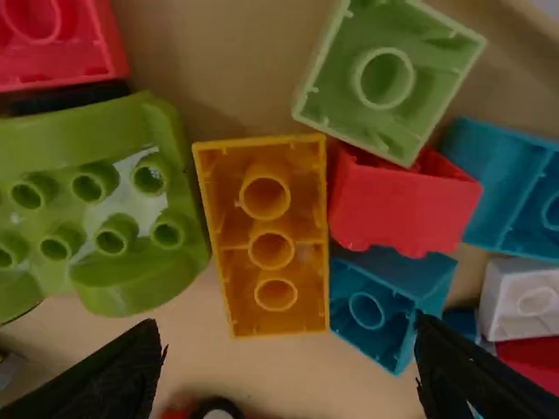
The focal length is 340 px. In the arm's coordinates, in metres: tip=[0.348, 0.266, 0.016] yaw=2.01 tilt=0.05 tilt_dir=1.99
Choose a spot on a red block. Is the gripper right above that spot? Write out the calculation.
Red block: at (397, 205)
Where the gripper would land: (286, 303)
Error right in the image ≈ 0.028 m
Error up in the image ≈ 0.038 m
Image right, in the arm's axes = (cos(yaw), sin(yaw)) = (cos(2.01), sin(2.01)) = (-0.425, 0.905)
Image up, in the arm's axes = (-sin(yaw), cos(yaw)) = (-0.905, -0.425)
Move = error right · image right + error up · image up = 0.028 · (-0.425, 0.905) + 0.038 · (-0.905, -0.425) = (-0.046, 0.009) m
Goal = tip + move = (0.348, 0.266) + (-0.046, 0.009) = (0.302, 0.275) m
Length of the move = √((-0.046)² + 0.009²) = 0.047 m
Lined up (within 0.02 m)? 0.047 ≥ 0.02, so no
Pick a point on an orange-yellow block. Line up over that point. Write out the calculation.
Orange-yellow block: at (272, 236)
Where the gripper would land: (286, 303)
Error right in the image ≈ -0.004 m
Error up in the image ≈ 0.020 m
Image right, in the arm's axes = (cos(yaw), sin(yaw)) = (cos(2.01), sin(2.01)) = (-0.425, 0.905)
Image up, in the arm's axes = (-sin(yaw), cos(yaw)) = (-0.905, -0.425)
Move = error right · image right + error up · image up = -0.004 · (-0.425, 0.905) + 0.020 · (-0.905, -0.425) = (-0.016, -0.012) m
Goal = tip + move = (0.348, 0.266) + (-0.016, -0.012) = (0.332, 0.254) m
Length of the move = √((-0.016)² + (-0.012)²) = 0.02000 m
Lined up before the move (within 0.02 m)? 0.02000 ≥ 0.02, so no
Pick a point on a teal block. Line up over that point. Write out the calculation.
Teal block: at (371, 298)
Where the gripper would land: (286, 303)
Error right in the image ≈ 0.030 m
Error up in the image ≈ -0.005 m
Image right, in the arm's axes = (cos(yaw), sin(yaw)) = (cos(2.01), sin(2.01)) = (-0.425, 0.905)
Image up, in the arm's axes = (-sin(yaw), cos(yaw)) = (-0.905, -0.425)
Move = error right · image right + error up · image up = 0.030 · (-0.425, 0.905) + (-0.005) · (-0.905, -0.425) = (-0.008, 0.029) m
Goal = tip + move = (0.348, 0.266) + (-0.008, 0.029) = (0.340, 0.295) m
Length of the move = √((-0.008)² + 0.029²) = 0.030 m
Lined up before the move (within 0.02 m)? 0.030 ≥ 0.02, so no
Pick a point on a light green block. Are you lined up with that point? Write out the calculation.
Light green block: at (389, 78)
Where the gripper would land: (286, 303)
Error right in the image ≈ 0.025 m
Error up in the image ≈ 0.065 m
Image right, in the arm's axes = (cos(yaw), sin(yaw)) = (cos(2.01), sin(2.01)) = (-0.425, 0.905)
Image up, in the arm's axes = (-sin(yaw), cos(yaw)) = (-0.905, -0.425)
Move = error right · image right + error up · image up = 0.025 · (-0.425, 0.905) + 0.065 · (-0.905, -0.425) = (-0.069, -0.005) m
Goal = tip + move = (0.348, 0.266) + (-0.069, -0.005) = (0.279, 0.261) m
Length of the move = √((-0.069)² + (-0.005)²) = 0.069 m
Lined up (within 0.02 m)? 0.069 ≥ 0.02, so no
